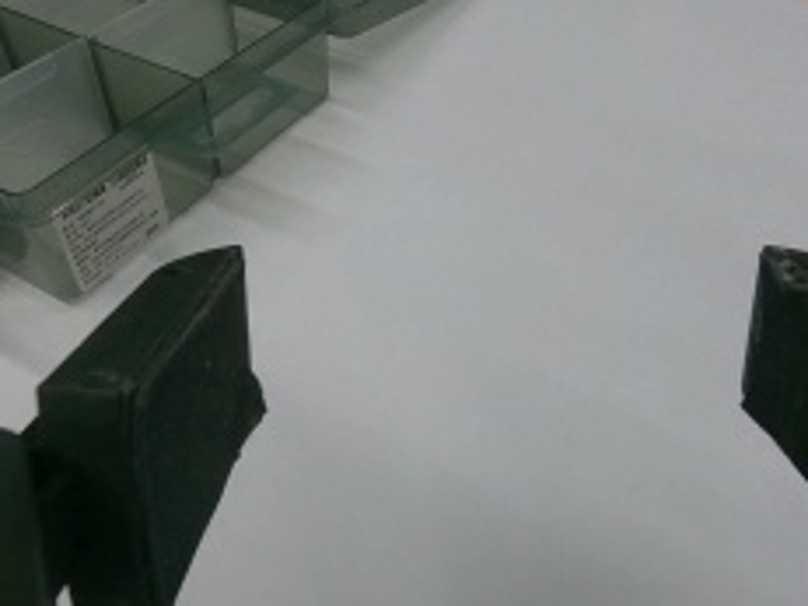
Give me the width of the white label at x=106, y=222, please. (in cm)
3.2
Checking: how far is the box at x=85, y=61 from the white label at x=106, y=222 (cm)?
6.4
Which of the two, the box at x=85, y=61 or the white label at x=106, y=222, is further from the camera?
box
